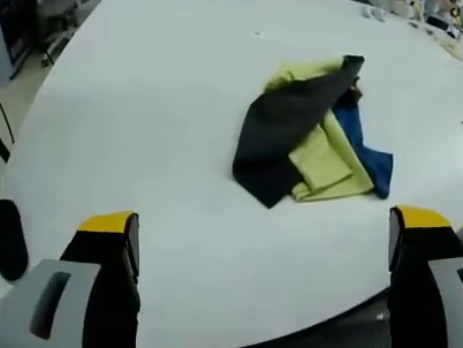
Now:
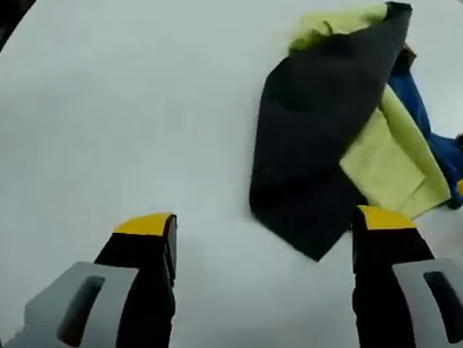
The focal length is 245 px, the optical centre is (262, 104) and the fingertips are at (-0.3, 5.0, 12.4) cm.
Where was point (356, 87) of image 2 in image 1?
[304, 113]
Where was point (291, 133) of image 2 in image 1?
[260, 135]
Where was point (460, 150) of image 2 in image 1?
[388, 160]
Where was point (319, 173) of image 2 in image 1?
[274, 158]
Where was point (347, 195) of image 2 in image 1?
[291, 174]
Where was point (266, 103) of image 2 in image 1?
[248, 119]
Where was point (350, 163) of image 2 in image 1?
[295, 156]
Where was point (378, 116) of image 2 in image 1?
[319, 132]
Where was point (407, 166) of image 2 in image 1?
[338, 164]
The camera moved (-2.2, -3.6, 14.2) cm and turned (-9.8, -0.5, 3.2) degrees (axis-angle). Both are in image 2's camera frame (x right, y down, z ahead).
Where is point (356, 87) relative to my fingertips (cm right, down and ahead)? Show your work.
Match in image 1: (304, 113)
Lens distortion: too large to triangulate
Estimated depth ≈ 21.4 cm
Right of the camera ≈ 8.6 cm
Down from the camera ≈ -1.6 cm
From the fingertips = (right, down, depth) - fingertips = (8.6, -1.6, 21.4) - (-0.3, 5.0, 12.4) = (8.9, -6.6, 9.0) cm
Would closing now pinch that exact spot? no
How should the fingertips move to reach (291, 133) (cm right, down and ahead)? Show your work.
Match in image 1: (260, 135)
Lens distortion: small
With the camera's turn undone = (260, 135) rotated by (9.8, 0.5, -3.2) degrees = (263, 93)
Disparity in y = 93 - 133 = -40 px
Pixels from centre = 93 - 104 = -11 px
Depth = (focal length × move down - pixels from centre × move ahead) / disparity = (245 × (-3.6) - (-11) × 14.2) / (-40) = (-882 - (-156.2)) / (-40) = -725.8 / (-40) = 18.1 cm
Right of the camera = (x - centre x) × depth / focal length = (291 - 262) × 18.1 / 245 = 2.1 cm
Down from the camera = (y - centre y) × depth / focal length = (133 - 104) × 18.1 / 245 = 2.1 cm
From the fingertips = (right, down, depth) - fingertips = (2.1, 2.1, 18.1) - (-0.3, 5.0, 12.4) = (2.4, -2.9, 5.7) cm
Would closing now pinch that exact spot? no
